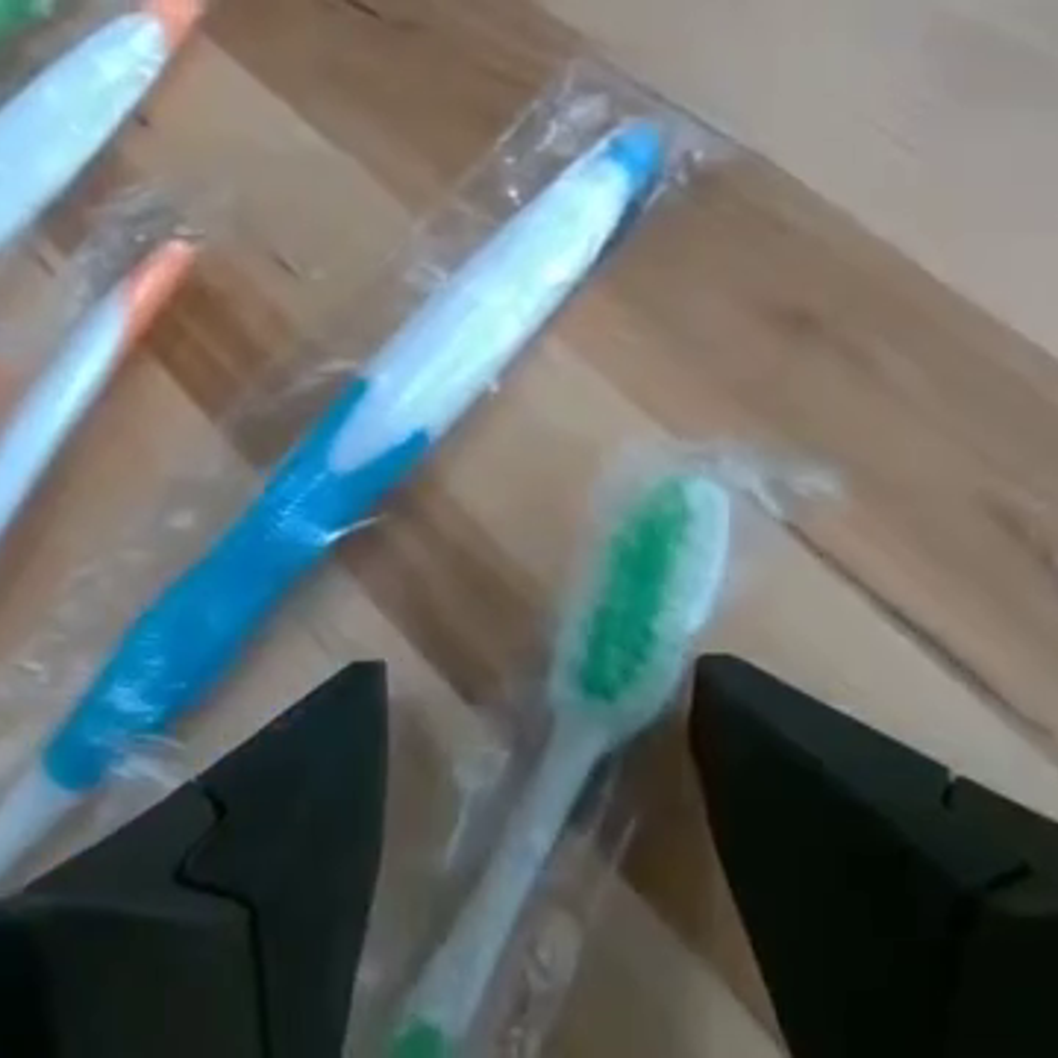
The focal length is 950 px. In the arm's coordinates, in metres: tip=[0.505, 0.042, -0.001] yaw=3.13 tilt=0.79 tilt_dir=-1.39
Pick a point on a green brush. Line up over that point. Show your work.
Green brush: at (592, 683)
Where the gripper would land: (558, 688)
Gap right in the picture ≈ 0.004 m
Gap up in the picture ≈ 0.000 m
Picture right, in the arm's axes = (cos(yaw), sin(yaw)) = (cos(3.13), sin(3.13)) = (-1.000, 0.012)
Picture up, in the arm's axes = (-sin(yaw), cos(yaw)) = (-0.012, -1.000)
Move = gap right * picture right + gap up * picture up = 0.004 * (-1.000, 0.012) + 0.000 * (-0.012, -1.000) = (-0.004, 0.000) m
Target = tip + move = (0.505, 0.042) + (-0.004, 0.000) = (0.501, 0.042) m
Length of the move = sqrt((-0.004)^2 + 0.000^2) = 0.004 m
Already lined up (within 0.02 m)? 0.004 < 0.02, so yes
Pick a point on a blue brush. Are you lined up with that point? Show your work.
Blue brush: at (321, 489)
Where the gripper would land: (558, 688)
Gap right in the picture ≈ -0.029 m
Gap up in the picture ≈ 0.026 m
Picture right, in the arm's axes = (cos(yaw), sin(yaw)) = (cos(3.13), sin(3.13)) = (-1.000, 0.012)
Picture up, in the arm's axes = (-sin(yaw), cos(yaw)) = (-0.012, -1.000)
Move = gap right * picture right + gap up * picture up = -0.029 * (-1.000, 0.012) + 0.026 * (-0.012, -1.000) = (0.029, -0.026) m
Target = tip + move = (0.505, 0.042) + (0.029, -0.026) = (0.534, 0.016) m
Length of the move = sqrt(0.029^2 + (-0.026)^2) = 0.039 m
Lined up (within 0.02 m)? 0.039 >= 0.02, so no
